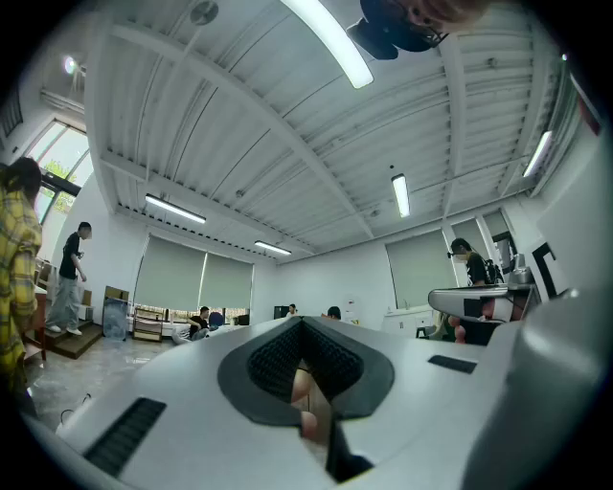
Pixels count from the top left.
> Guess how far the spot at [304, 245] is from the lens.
about 4243 mm
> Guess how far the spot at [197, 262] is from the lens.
about 3643 mm
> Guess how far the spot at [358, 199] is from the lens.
about 2506 mm
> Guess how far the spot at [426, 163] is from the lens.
about 1607 mm
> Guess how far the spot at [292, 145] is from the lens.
about 1362 mm
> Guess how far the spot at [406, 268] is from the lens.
about 3088 mm
